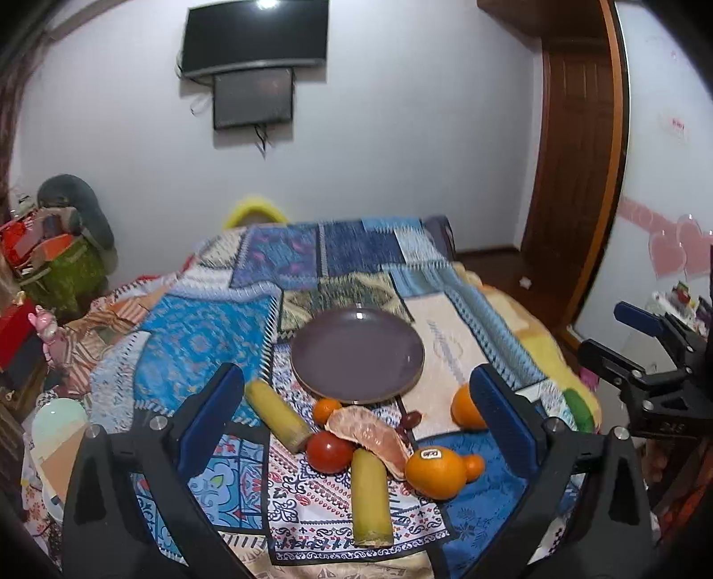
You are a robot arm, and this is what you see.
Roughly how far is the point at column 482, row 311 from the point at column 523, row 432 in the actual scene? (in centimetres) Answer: Roughly 47.7 centimetres
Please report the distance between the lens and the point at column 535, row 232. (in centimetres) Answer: Roughly 189.3 centimetres
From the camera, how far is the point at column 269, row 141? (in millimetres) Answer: Roughly 1189 millimetres
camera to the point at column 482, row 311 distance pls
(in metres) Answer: Roughly 0.500 metres
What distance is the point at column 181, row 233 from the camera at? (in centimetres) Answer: Roughly 124.1 centimetres
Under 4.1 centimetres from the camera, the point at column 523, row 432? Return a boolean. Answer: False
